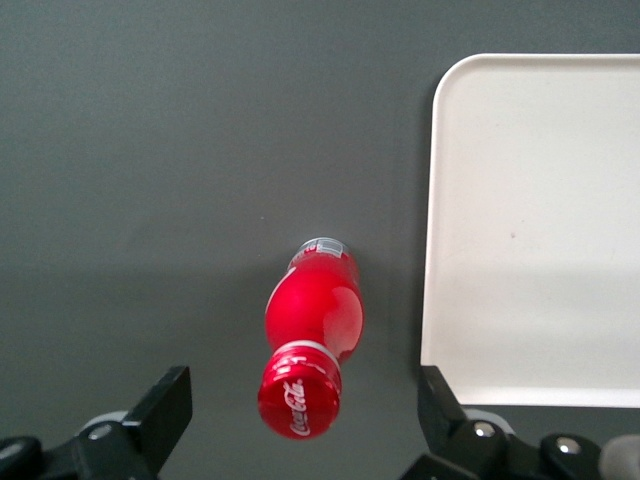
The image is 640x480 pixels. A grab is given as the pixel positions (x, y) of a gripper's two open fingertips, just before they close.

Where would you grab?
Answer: [[245, 354], [364, 373]]

